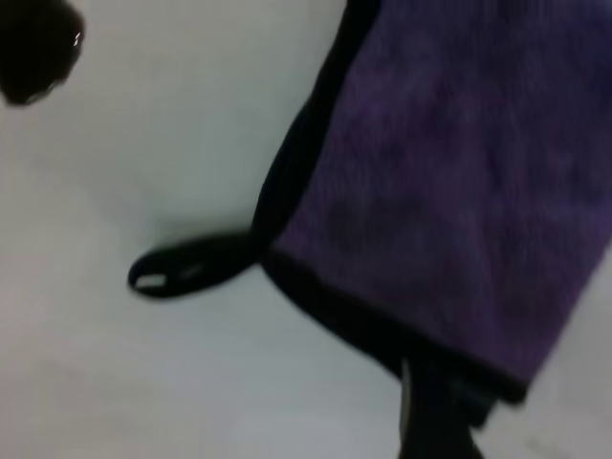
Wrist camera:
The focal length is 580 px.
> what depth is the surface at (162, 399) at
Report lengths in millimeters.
224
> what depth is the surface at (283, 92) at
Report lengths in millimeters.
193
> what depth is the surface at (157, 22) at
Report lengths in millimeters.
191
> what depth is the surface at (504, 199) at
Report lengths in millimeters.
183
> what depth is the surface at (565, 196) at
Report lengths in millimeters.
181
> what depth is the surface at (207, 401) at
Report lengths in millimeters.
222
